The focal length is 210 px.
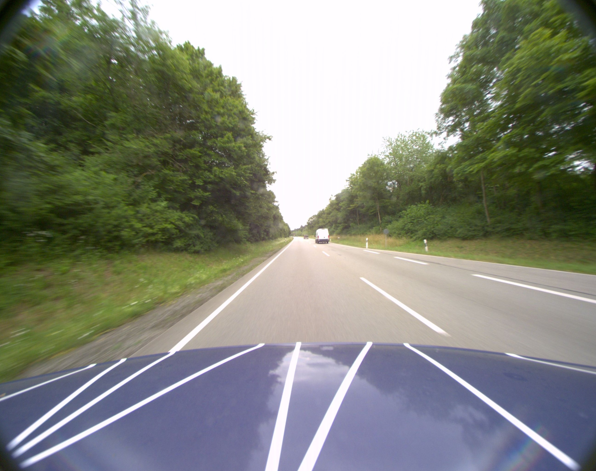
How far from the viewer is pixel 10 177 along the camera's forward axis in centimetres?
574

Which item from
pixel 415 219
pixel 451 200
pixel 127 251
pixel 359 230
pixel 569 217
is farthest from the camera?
pixel 359 230

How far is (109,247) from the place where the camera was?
8.33 metres

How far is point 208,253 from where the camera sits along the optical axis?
1587cm

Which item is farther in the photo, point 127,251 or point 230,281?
point 127,251

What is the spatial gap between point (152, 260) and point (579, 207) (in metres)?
25.4

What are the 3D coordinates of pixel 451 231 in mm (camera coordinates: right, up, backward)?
(13376, 329, -18245)

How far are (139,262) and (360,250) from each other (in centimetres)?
1677

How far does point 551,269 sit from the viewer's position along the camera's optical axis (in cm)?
789

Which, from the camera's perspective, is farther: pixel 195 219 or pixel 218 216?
pixel 218 216

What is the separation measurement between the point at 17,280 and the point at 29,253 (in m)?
0.78

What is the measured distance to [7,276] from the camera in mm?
5237

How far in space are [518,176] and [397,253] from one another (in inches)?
323

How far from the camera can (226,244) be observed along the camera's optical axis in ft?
70.1

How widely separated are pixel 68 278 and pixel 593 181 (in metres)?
25.6

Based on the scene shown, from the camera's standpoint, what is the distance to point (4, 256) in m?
5.32

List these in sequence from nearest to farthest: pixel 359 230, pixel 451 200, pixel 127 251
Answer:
pixel 127 251
pixel 451 200
pixel 359 230

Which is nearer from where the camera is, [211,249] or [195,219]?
[195,219]

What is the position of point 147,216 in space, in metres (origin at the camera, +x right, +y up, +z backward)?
(-7.14, 0.92, -9.95)

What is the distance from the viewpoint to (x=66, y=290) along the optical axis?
5.61 meters

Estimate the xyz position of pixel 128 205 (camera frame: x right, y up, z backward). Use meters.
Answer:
(-7.67, 1.35, -9.51)

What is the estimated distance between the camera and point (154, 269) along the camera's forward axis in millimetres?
9094

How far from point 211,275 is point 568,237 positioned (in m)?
18.5
